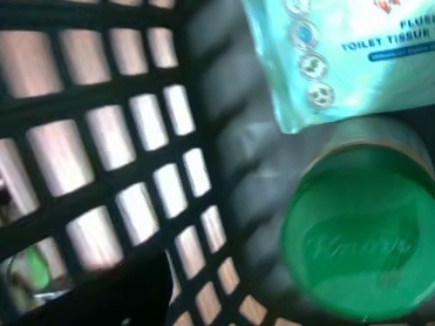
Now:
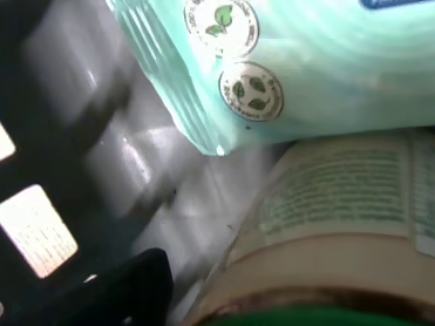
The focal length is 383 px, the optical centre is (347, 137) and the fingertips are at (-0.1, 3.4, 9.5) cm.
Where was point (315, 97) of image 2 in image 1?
[348, 97]
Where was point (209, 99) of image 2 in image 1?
[299, 99]
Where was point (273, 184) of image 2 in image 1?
[329, 137]
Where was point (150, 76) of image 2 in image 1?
[271, 91]
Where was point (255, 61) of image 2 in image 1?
[324, 82]
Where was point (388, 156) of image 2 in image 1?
[378, 122]
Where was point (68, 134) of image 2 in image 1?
[211, 125]
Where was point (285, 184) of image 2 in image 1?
[337, 133]
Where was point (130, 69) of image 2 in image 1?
[248, 92]
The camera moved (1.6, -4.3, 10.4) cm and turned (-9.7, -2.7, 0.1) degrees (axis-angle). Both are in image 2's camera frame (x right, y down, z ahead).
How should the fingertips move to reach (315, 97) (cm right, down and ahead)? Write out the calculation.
Same point in image 1: (348, 97)
Lens distortion: small
With the camera's turn undone = (348, 97) rotated by (9.7, 2.7, -0.1) degrees = (366, 29)
Shift in y = 29 - 97 = -68 px
Pixels from centre = 29 - 137 = -108 px
Depth = (focal length * move down - pixels from centre * move ahead) / shift = (383 * (-4.3) - (-108) * 10.4) / (-68) = (-1646.9 - (-1123.2)) / (-68) = -523.7 / (-68) = 7.7 cm
Right of the camera = (x - centre x) * depth / focal length = (315 - 347) * 7.7 / 383 = -0.6 cm
Down from the camera = (y - centre y) * depth / focal length = (97 - 137) * 7.7 / 383 = -0.8 cm
Offset = (right, down, depth) - fingertips = (-0.6, -0.8, 7.7) - (-0.1, 3.4, 9.5) = (-0.5, -4.2, -1.8) cm
Between the fingers? no
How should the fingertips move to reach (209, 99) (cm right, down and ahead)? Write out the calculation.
Same point in image 1: (299, 99)
Lens distortion: small
With the camera's turn undone = (299, 99) rotated by (9.7, 2.7, -0.1) degrees = (316, 32)
Shift in x = 316 - 209 = 107 px
Pixels from centre = 316 - 347 = -31 px
Depth = (focal length * move right - pixels from centre * move ahead) / shift = (383 * 1.6 - (-31) * 10.4) / 107 = (612.8 - (-322.4)) / 107 = 935.2 / 107 = 8.7 cm
Right of the camera = (x - centre x) * depth / focal length = (209 - 347) * 8.7 / 383 = -3.1 cm
Down from the camera = (y - centre y) * depth / focal length = (99 - 137) * 8.7 / 383 = -0.9 cm
Offset = (right, down, depth) - fingertips = (-3.1, -0.9, 8.7) - (-0.1, 3.4, 9.5) = (-3.0, -4.3, -0.8) cm
Between the fingers? no
